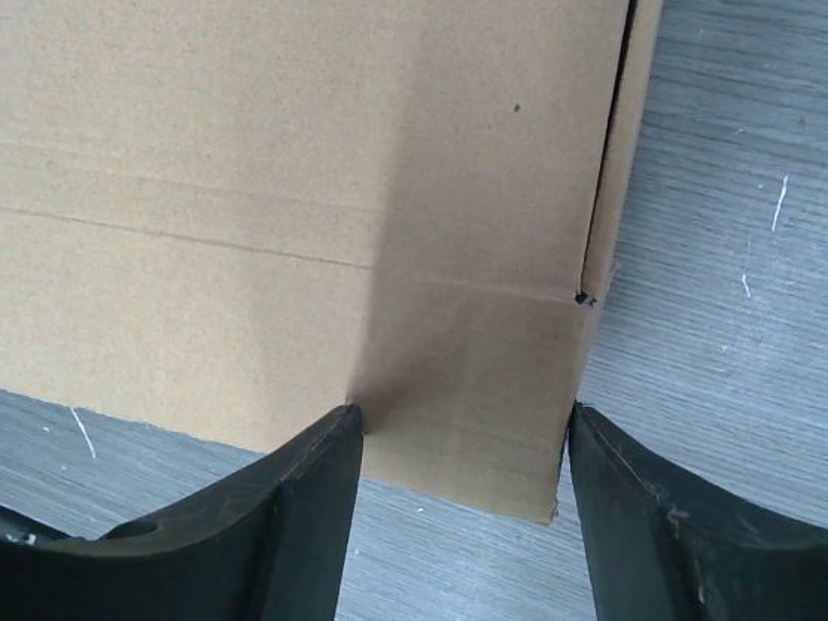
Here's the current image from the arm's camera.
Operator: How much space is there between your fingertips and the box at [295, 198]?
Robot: 65 mm
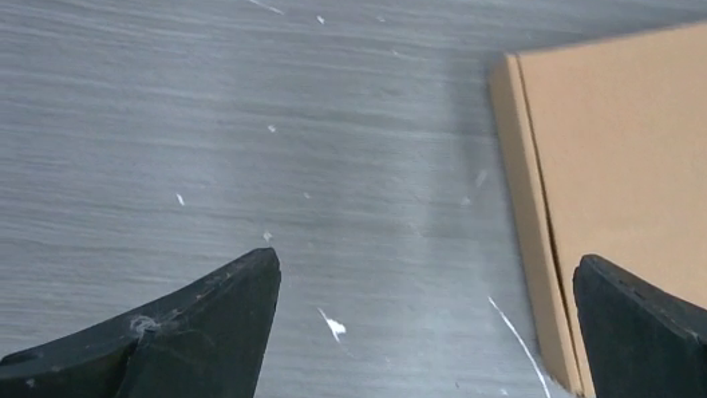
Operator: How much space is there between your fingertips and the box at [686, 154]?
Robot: 186 mm
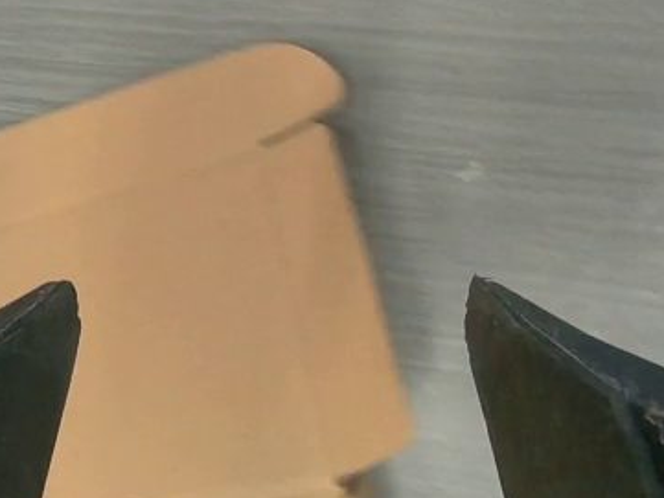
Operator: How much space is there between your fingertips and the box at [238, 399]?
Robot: 229 mm
